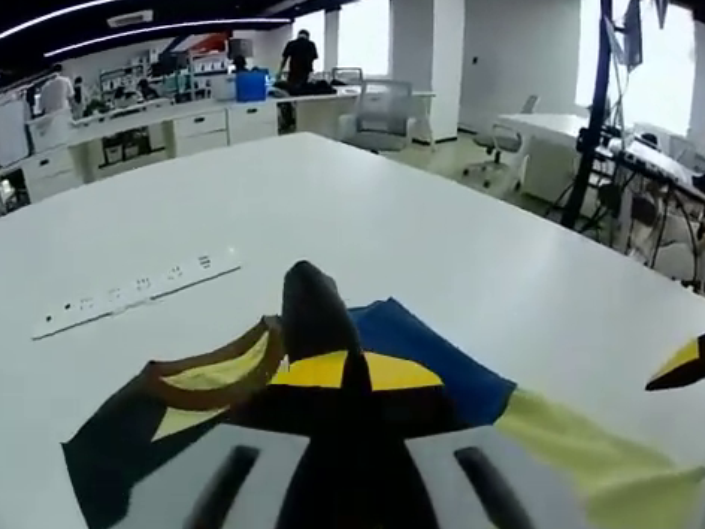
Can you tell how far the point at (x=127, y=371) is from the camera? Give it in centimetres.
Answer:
About 21.8 centimetres.
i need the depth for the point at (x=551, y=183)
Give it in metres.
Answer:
About 2.218 metres.
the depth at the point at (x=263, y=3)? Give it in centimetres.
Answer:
About 483.7 centimetres.
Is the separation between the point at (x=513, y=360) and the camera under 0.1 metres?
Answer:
No.
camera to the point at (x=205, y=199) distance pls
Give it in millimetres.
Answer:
About 520 millimetres.
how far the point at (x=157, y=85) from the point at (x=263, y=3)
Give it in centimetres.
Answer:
About 299.2 centimetres.
